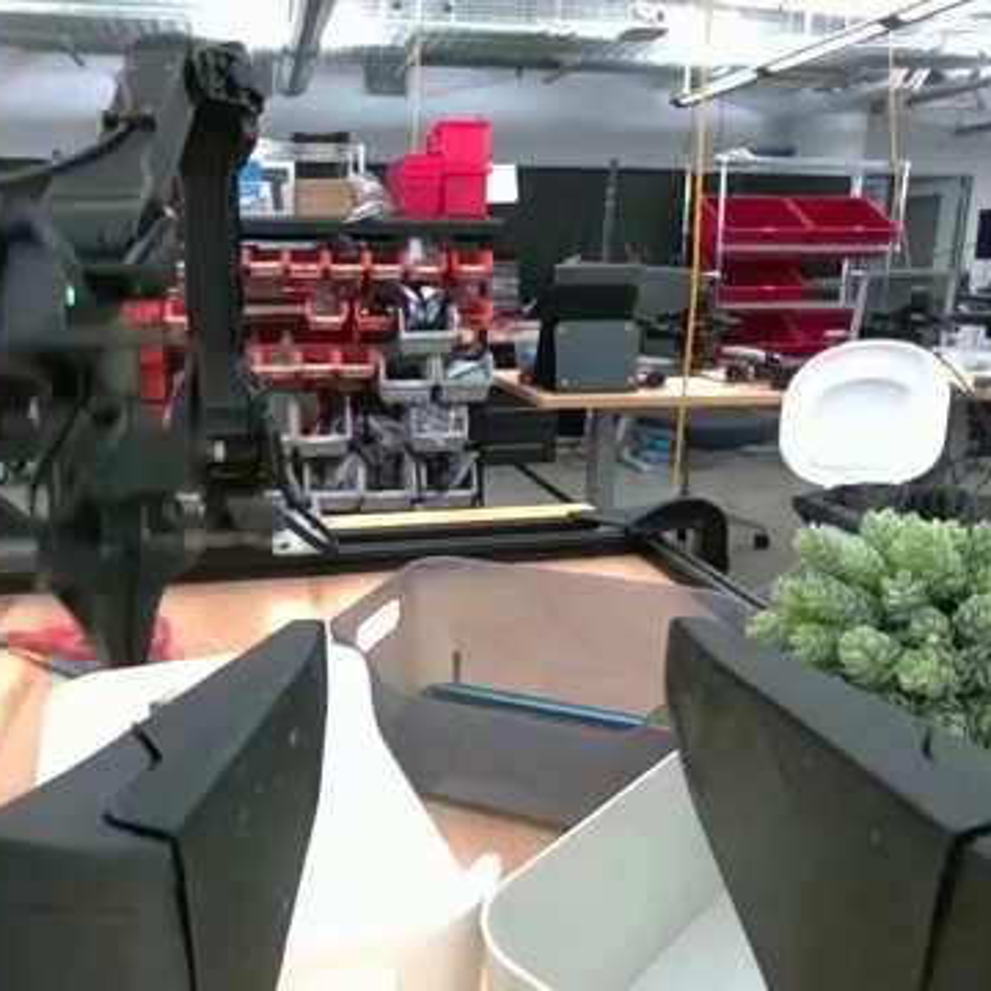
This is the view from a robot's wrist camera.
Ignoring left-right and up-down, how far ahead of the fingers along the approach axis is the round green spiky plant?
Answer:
approx. 9.2 inches
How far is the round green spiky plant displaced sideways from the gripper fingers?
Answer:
8.3 inches to the right
